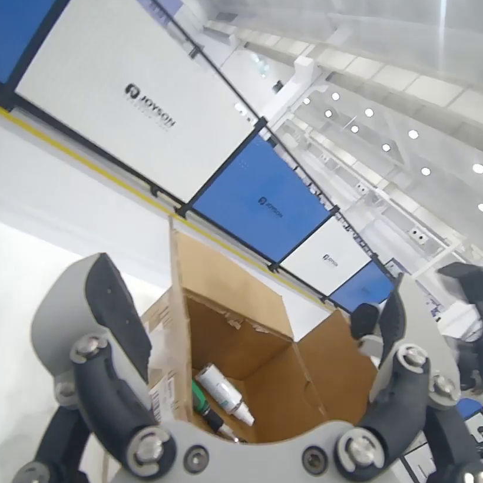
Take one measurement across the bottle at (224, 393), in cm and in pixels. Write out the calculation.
Physical size ~ 14.4 cm
Opposite edges: (202, 369), (252, 424)
Size in pixels = sqrt((252 - 202)**2 + (424 - 369)**2) = 74 px
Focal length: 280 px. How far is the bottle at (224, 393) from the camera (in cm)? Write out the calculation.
Depth = focal length * physical size / size in pixels = 280 * 14.4 / 74 = 54.5 cm
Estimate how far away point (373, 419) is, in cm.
6.7
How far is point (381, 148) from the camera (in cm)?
722.5
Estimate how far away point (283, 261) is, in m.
3.70
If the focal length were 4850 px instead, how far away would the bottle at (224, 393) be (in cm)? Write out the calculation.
Depth = focal length * physical size / size in pixels = 4850 * 14.4 / 74 = 943.8 cm
